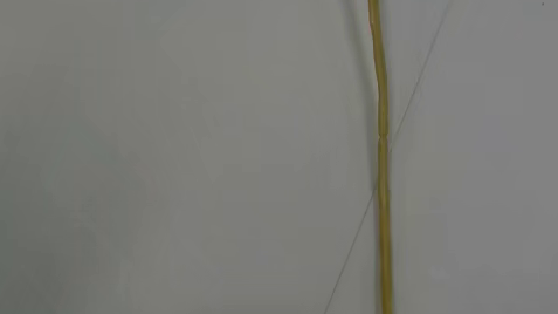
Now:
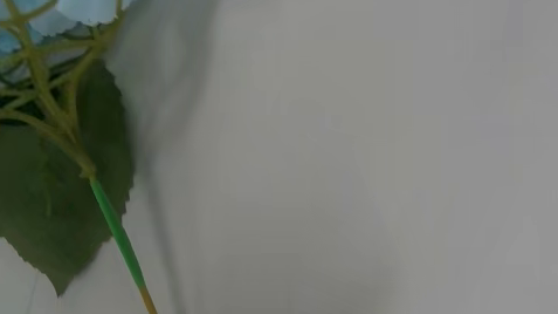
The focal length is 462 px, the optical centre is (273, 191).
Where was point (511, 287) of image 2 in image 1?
out of view
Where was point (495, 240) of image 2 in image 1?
out of view
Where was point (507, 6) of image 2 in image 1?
out of view
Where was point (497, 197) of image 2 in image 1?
out of view
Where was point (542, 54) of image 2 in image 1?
out of view
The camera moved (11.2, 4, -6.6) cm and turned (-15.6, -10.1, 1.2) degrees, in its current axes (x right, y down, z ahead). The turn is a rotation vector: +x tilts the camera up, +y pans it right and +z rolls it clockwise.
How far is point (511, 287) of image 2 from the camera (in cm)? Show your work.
In image 1: out of view, so can't triangulate
Estimated depth ~ 15.8 cm
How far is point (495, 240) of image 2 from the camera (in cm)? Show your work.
In image 1: out of view, so can't triangulate
Estimated depth ~ 15.7 cm
